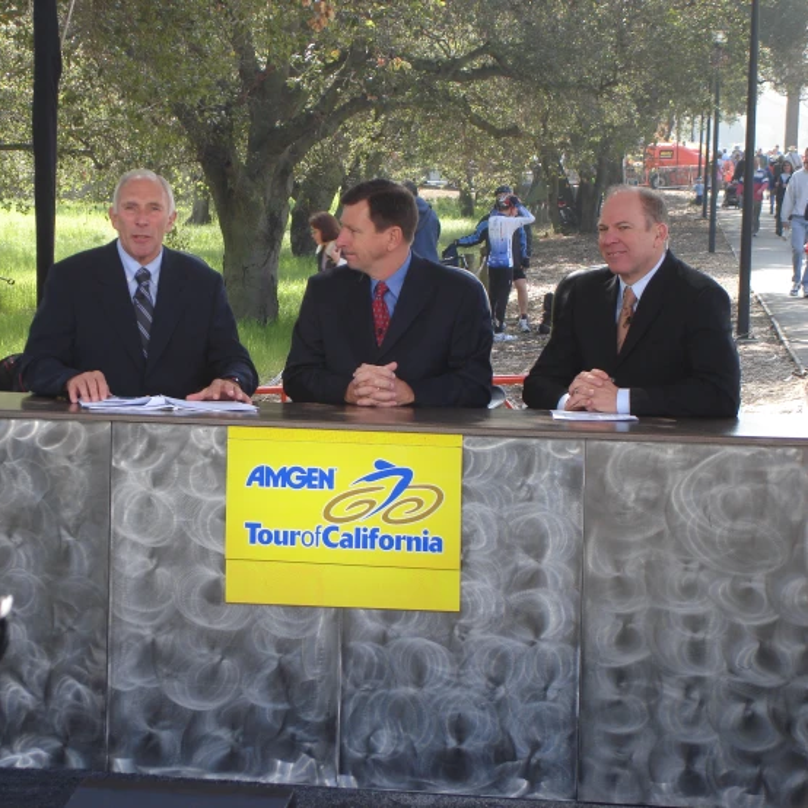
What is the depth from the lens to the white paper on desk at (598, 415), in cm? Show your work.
Edges: (551, 414), (638, 420)
True size across the line of sight ~ 31.1 cm
Size in the image = sqrt((638 - 551)**2 + (420 - 414)**2) = 87 px
Focal length ~ 1400 px
Depth = focal length * true size / size in the image = 1400 * 31.1 / 87 = 500.5 cm
